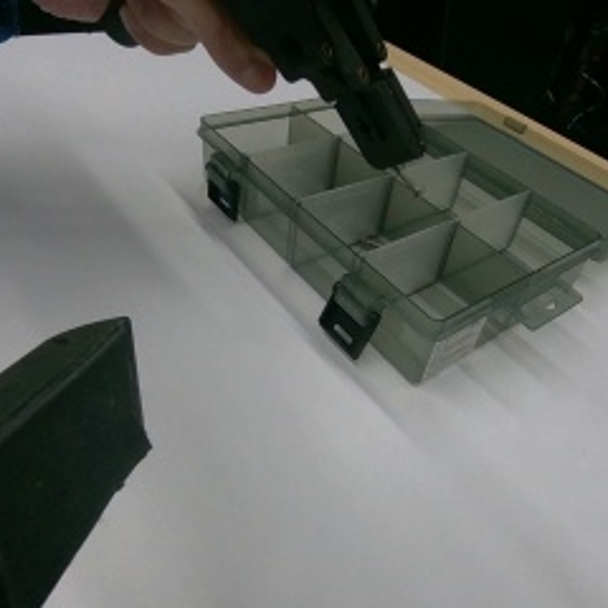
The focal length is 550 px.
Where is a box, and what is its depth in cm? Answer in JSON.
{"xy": [442, 247], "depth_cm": 27.9}
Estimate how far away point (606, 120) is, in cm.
186.9
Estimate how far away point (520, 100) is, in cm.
157.9
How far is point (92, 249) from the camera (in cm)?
27.9
